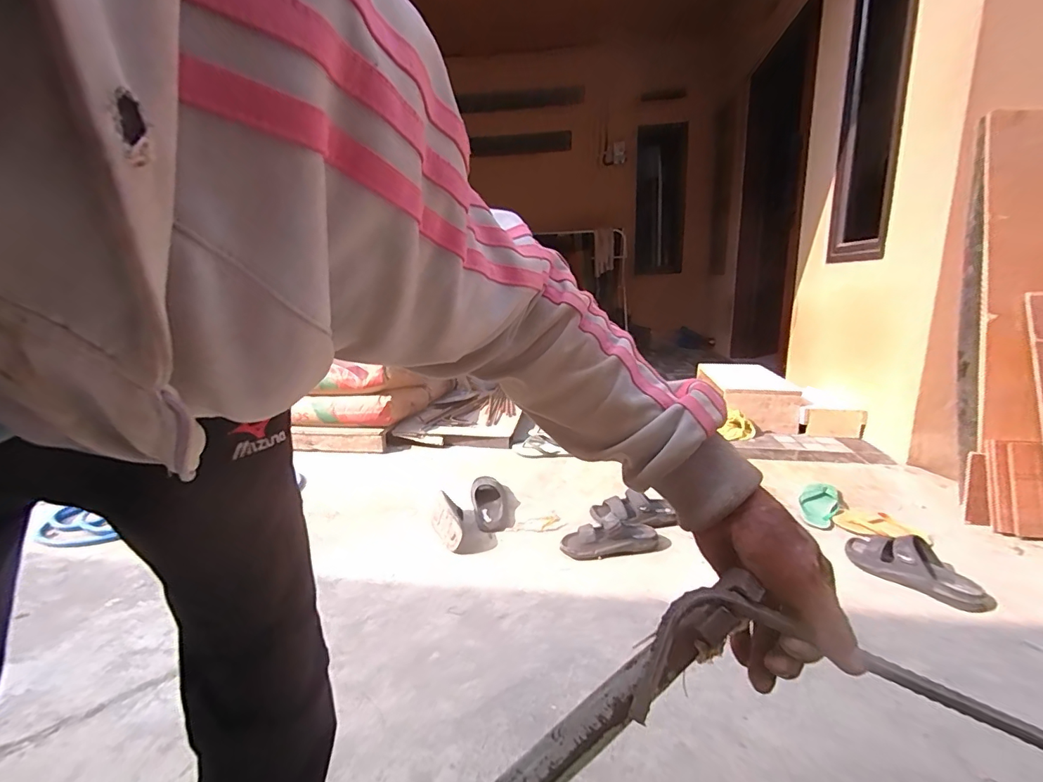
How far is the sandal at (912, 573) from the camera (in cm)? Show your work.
Endpoints: (845, 542), (997, 602)
Real size ≈ 38.6 cm
Size in the image = √((997 - 845)² + (602 - 542)²) = 163 px
Focal length ≈ 460 px
Distance = focal length × real size / size in the image = 460 × 38.6 / 163 = 108.9 cm
